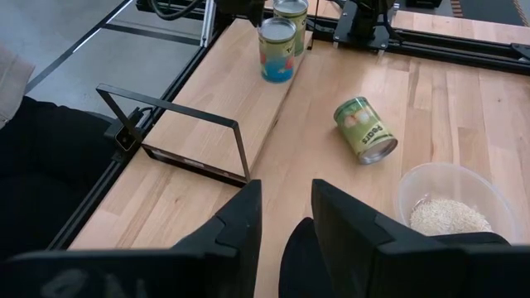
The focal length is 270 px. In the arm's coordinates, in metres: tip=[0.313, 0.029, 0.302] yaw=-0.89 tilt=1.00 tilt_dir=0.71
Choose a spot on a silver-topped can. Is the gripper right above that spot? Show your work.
Silver-topped can: at (277, 31)
Going straight down, the gripper lands at: (282, 289)
Gap right in the image ≈ 0.006 m
Gap up in the image ≈ 0.382 m
Image right, in the arm's axes = (cos(yaw), sin(yaw)) = (cos(-0.89), sin(-0.89)) = (0.629, -0.777)
Image up, in the arm's axes = (-sin(yaw), cos(yaw)) = (0.777, 0.629)
Move = gap right × image right + gap up × image up = 0.006 × (0.629, -0.777) + 0.382 × (0.777, 0.629) = (0.301, 0.236) m
Target = tip + move = (0.313, 0.029) + (0.301, 0.236) = (0.614, 0.265) m
Length of the move = √(0.301² + 0.236²) = 0.382 m
Lined up (within 0.02 m)? 0.382 ≥ 0.02, so no
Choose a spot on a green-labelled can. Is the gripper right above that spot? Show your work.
Green-labelled can: at (373, 141)
Going straight down, the gripper lands at: (282, 289)
Gap right in the image ≈ 0.151 m
Gap up in the image ≈ 0.209 m
Image right, in the arm's axes = (cos(yaw), sin(yaw)) = (cos(-0.89), sin(-0.89)) = (0.629, -0.777)
Image up, in the arm's axes = (-sin(yaw), cos(yaw)) = (0.777, 0.629)
Move = gap right × image right + gap up × image up = 0.151 × (0.629, -0.777) + 0.209 × (0.777, 0.629) = (0.257, 0.014) m
Target = tip + move = (0.313, 0.029) + (0.257, 0.014) = (0.570, 0.043) m
Length of the move = √(0.257² + 0.014²) = 0.257 m
Lined up (within 0.02 m)? 0.257 ≥ 0.02, so no
